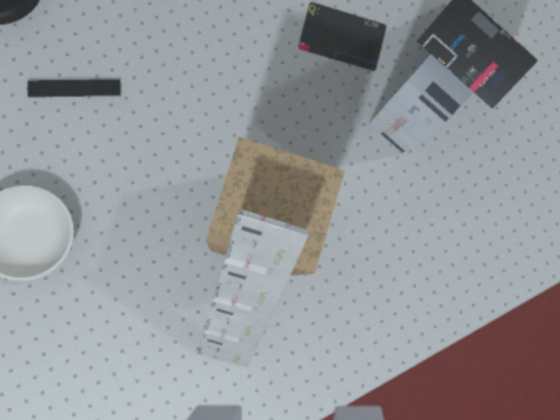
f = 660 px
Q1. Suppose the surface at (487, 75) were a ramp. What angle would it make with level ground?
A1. Roughly 31°

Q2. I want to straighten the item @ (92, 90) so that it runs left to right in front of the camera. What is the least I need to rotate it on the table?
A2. Roughly 3°

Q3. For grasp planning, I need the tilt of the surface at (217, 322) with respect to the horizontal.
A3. Roughly 61°

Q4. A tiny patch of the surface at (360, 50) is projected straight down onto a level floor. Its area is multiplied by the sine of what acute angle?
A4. Roughly 90°

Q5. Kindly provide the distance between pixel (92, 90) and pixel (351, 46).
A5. Roughly 26.6 centimetres

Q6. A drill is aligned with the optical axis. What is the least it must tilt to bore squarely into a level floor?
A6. Roughly 8°

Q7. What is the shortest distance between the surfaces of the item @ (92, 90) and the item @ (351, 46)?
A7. Roughly 18.2 centimetres

